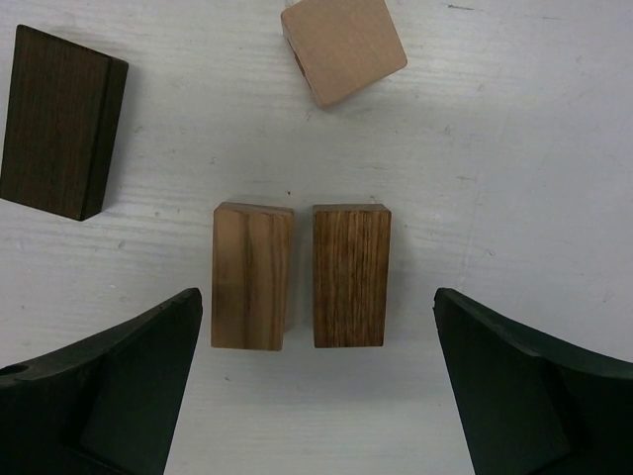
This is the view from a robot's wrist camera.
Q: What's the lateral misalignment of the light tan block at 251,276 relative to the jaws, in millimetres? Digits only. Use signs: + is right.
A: -27
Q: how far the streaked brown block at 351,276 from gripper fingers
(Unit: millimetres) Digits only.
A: 13
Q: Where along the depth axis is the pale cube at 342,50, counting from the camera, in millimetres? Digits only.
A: 116
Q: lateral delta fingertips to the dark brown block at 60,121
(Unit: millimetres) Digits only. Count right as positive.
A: -88
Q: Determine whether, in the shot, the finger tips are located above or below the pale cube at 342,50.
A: below
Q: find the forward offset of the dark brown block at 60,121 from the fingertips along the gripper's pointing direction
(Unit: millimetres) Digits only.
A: 33
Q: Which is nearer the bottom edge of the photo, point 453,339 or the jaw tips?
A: point 453,339
